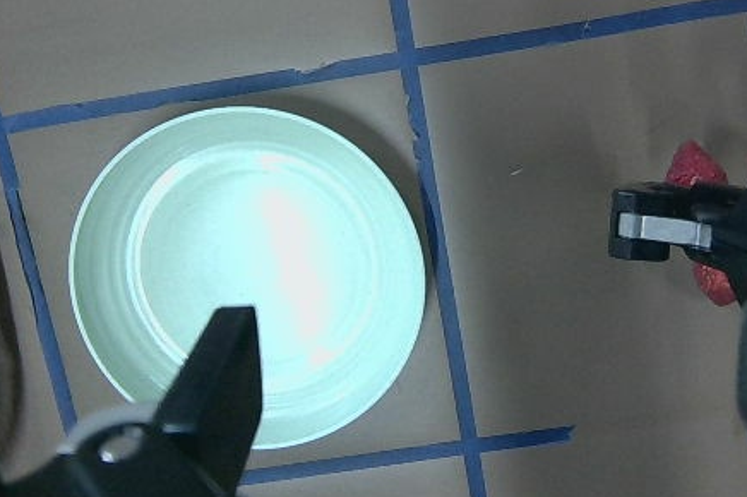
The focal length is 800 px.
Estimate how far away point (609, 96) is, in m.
0.446
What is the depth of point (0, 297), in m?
0.474
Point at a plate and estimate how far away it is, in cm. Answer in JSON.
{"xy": [233, 204], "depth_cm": 45.6}
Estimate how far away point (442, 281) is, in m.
0.467
